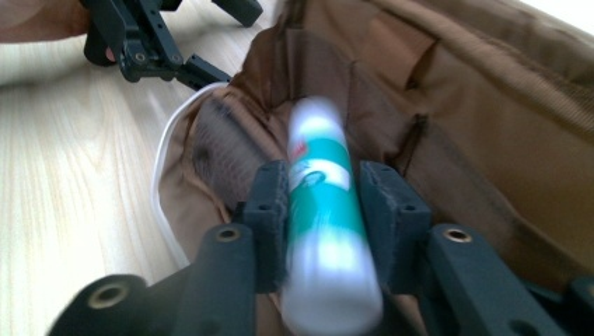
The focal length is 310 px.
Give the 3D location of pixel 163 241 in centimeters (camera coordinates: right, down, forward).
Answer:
(-7.7, 4.3, 17.6)

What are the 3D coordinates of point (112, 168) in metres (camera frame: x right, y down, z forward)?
(-0.126, 0.001, 0.208)

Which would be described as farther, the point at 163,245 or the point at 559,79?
the point at 163,245

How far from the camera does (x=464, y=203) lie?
0.367 ft

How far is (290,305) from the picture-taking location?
7.8 cm

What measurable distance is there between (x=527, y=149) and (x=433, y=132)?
0.110ft

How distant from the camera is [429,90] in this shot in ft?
0.387

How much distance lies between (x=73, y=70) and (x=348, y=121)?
0.259 metres

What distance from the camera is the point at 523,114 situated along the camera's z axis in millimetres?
94

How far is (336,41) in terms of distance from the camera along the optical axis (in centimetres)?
14.9

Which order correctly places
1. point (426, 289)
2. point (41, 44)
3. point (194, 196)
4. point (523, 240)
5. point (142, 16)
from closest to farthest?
point (426, 289) < point (523, 240) < point (194, 196) < point (142, 16) < point (41, 44)

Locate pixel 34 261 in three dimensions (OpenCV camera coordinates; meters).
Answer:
(-0.154, 0.055, 0.177)

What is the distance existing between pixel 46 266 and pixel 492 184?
231 mm

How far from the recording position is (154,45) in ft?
0.622

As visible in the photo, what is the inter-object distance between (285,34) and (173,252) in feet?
0.453

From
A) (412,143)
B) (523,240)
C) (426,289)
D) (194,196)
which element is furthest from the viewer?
(194,196)

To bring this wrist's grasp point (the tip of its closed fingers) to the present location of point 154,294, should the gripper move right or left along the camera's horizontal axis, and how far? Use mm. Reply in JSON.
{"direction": "left", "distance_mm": 37}

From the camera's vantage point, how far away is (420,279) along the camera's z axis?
7.3 cm

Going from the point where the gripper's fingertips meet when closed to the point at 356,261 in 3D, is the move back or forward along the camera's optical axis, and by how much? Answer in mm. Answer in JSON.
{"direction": "back", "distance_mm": 34}

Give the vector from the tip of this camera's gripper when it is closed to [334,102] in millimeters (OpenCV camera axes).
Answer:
(12, -42, 56)

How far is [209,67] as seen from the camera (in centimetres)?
20.3

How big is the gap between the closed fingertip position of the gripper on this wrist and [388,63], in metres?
0.059

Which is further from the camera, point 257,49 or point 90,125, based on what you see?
point 90,125

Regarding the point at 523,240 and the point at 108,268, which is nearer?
the point at 523,240

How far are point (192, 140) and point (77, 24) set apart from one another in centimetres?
16.7

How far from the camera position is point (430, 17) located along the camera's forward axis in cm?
10.6
